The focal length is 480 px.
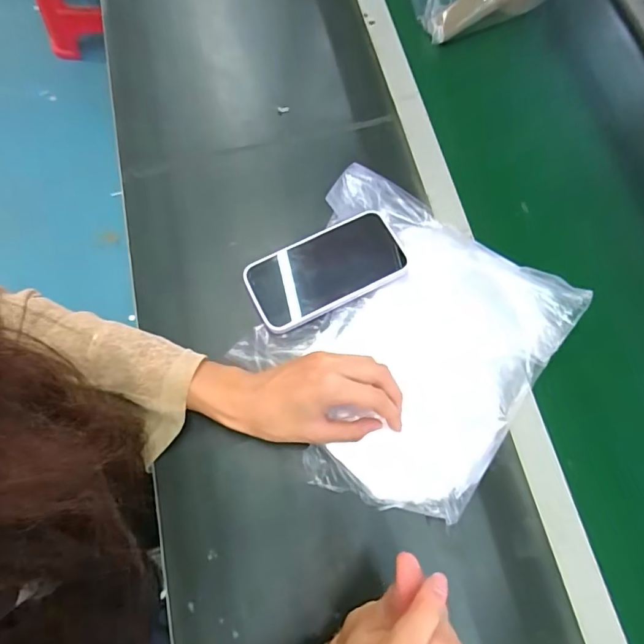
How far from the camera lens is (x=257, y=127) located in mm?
528

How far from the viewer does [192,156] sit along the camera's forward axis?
0.518 metres

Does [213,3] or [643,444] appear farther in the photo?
[213,3]

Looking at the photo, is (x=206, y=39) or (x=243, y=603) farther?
(x=206, y=39)

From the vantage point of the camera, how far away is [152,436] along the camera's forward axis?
40.3cm

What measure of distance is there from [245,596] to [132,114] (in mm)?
491

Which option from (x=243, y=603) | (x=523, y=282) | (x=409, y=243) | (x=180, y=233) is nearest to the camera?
(x=243, y=603)

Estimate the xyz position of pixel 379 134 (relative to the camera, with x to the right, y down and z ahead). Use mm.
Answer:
(64, -206, 529)

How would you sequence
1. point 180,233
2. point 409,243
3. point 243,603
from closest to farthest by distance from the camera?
point 243,603
point 409,243
point 180,233

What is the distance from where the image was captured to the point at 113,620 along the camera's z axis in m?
0.308

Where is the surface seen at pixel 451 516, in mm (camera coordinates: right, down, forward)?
(101, 152, 376)

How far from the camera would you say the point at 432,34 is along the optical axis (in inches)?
21.82

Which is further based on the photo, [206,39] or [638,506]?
[206,39]

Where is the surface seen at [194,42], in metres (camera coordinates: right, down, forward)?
(-0.145, -0.320, 0.549)

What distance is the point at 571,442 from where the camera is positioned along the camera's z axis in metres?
0.513

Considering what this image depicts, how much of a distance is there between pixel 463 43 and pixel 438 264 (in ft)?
1.017

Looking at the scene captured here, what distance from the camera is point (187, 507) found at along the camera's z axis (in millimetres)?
400

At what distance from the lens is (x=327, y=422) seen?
1.264 feet

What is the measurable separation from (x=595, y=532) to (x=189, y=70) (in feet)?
2.169

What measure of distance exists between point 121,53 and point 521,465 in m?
0.591

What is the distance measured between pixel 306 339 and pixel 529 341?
0.197 meters

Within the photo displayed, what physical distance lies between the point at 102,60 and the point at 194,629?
5.260ft

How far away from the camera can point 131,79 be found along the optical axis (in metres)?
0.535
